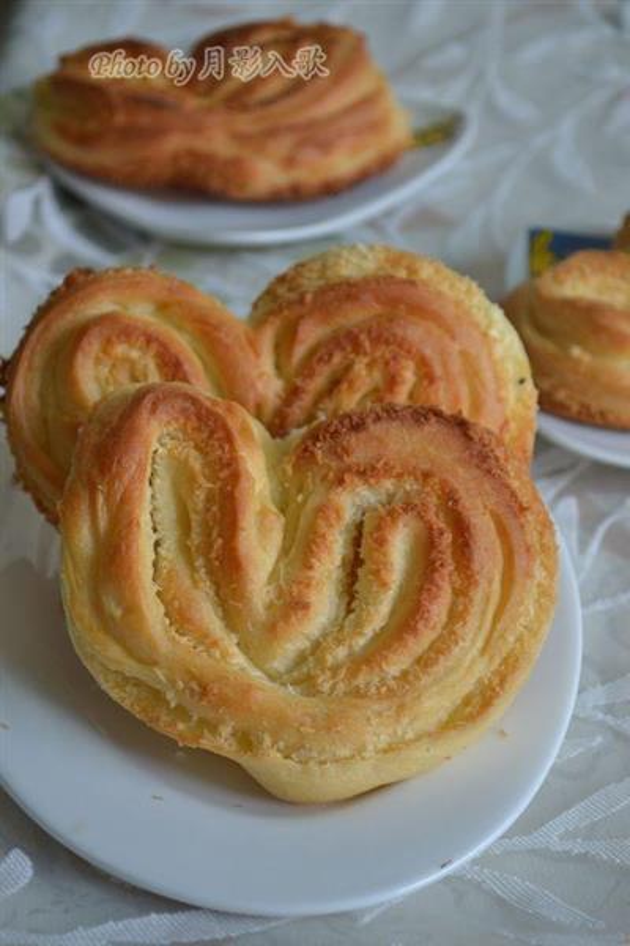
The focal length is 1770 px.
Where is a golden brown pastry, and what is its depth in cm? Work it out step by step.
Pixel: (306, 582)
Opposite edges: (65, 535), (542, 634)
Size in pixels = √((542 − 65)² + (634 − 535)²) = 487 px
Actual size ≈ 12.4 cm
Depth = focal length × actual size / size in pixels = 1770 × 12.4 / 487 = 45.1 cm
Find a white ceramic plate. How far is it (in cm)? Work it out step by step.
Pixel: (281, 215)
Opposite edges: (73, 193), (463, 148)
Size in pixels = √((463 − 73)² + (193 − 148)²) = 393 px
Actual size ≈ 14.1 cm
Depth = focal length × actual size / size in pixels = 1770 × 14.1 / 393 = 63.5 cm
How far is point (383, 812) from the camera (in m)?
0.44
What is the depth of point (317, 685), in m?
0.44
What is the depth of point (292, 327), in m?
0.50
